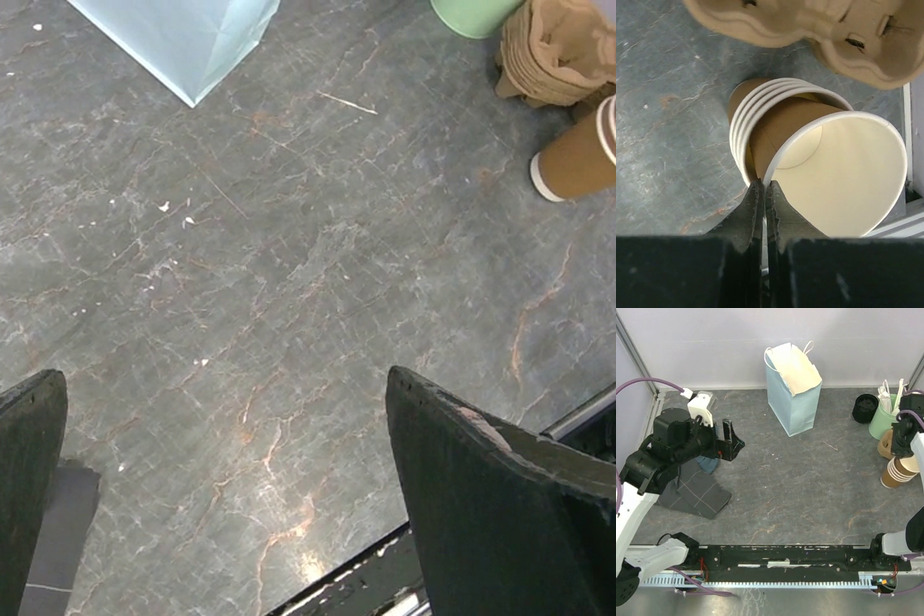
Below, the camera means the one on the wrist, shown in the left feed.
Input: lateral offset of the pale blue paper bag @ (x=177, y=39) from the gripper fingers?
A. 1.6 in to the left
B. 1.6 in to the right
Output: A
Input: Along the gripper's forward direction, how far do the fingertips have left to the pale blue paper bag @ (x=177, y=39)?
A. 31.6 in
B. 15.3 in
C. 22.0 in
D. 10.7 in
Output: B
